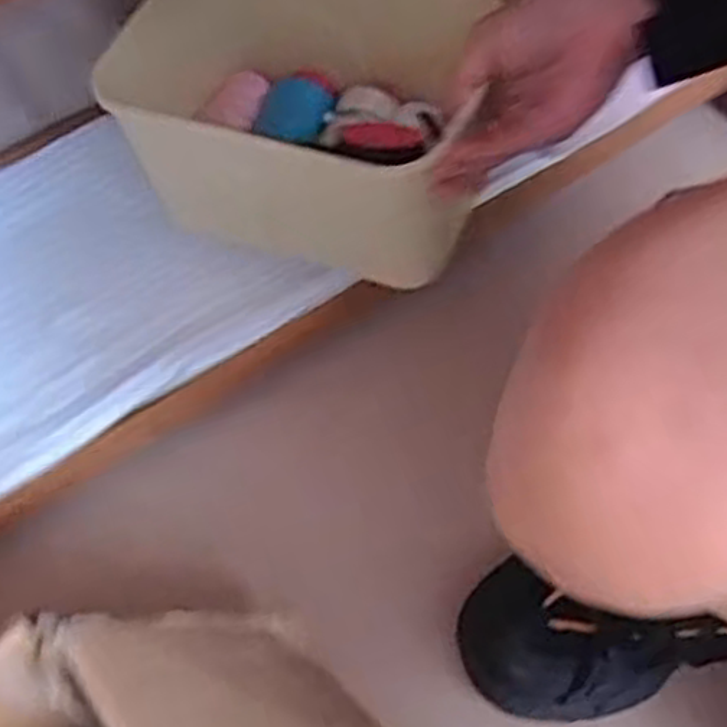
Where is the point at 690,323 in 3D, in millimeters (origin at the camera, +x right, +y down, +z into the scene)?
(71, -9, 213)

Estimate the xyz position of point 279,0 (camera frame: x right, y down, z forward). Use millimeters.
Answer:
(-57, -244, 656)

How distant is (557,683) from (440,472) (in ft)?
0.706

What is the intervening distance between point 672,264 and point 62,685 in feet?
1.037

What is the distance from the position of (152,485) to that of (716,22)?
0.475 meters

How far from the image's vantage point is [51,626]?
0.406 m

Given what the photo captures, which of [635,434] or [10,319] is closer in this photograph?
[635,434]

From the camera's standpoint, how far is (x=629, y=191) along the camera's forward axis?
82.5 centimetres

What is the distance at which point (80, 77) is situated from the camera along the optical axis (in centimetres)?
81.3

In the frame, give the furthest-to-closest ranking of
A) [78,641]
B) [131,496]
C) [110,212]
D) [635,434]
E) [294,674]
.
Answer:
1. [110,212]
2. [131,496]
3. [294,674]
4. [78,641]
5. [635,434]

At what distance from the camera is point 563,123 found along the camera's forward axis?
568 millimetres

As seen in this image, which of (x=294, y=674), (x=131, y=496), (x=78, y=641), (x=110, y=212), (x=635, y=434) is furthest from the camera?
(x=110, y=212)

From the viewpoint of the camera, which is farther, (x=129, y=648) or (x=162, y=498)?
(x=162, y=498)

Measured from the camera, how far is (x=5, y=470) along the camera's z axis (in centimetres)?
65.9

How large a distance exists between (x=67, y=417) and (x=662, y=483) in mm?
544

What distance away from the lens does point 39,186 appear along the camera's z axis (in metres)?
0.813

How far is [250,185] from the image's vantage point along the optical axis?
0.707 meters

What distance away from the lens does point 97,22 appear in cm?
78.3

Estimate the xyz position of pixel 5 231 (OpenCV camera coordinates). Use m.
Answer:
(-0.295, -0.109, 0.788)

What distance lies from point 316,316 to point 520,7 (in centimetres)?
27.5

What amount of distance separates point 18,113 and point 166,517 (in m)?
0.383

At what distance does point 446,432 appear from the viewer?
76.7cm

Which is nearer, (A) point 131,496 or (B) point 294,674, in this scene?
(B) point 294,674
